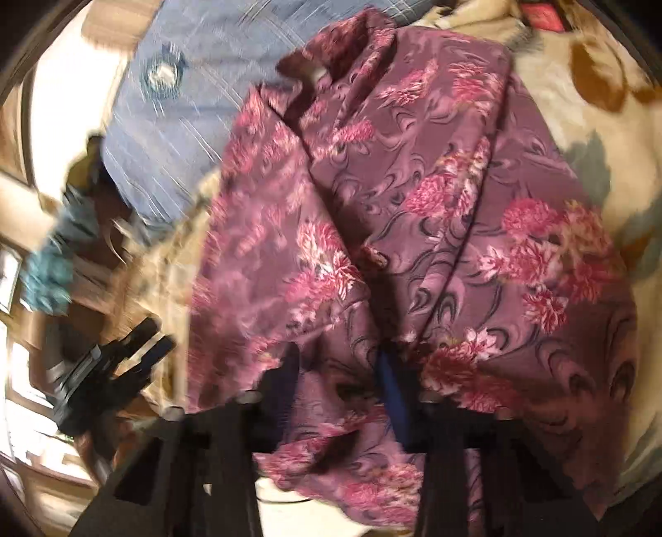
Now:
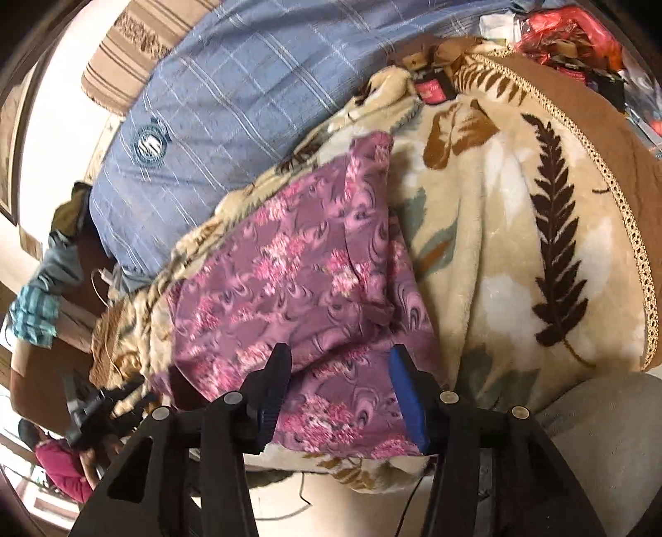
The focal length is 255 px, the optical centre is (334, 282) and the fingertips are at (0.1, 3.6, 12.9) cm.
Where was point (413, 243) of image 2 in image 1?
[604, 217]
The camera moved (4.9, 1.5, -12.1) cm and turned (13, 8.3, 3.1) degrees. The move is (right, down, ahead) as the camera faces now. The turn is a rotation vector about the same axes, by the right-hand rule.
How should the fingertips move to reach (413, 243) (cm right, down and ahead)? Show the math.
Match in image 1: (604, 217)
Lens distortion: too large to triangulate
Estimated depth ≈ 21.1 cm
Right of the camera ≈ 6.9 cm
Down from the camera ≈ -3.4 cm
From the fingertips = (right, down, depth) - fingertips = (6.9, -3.4, 21.1) - (0.1, 3.6, 12.9) = (6.8, -7.0, 8.2) cm
Between the fingers? no
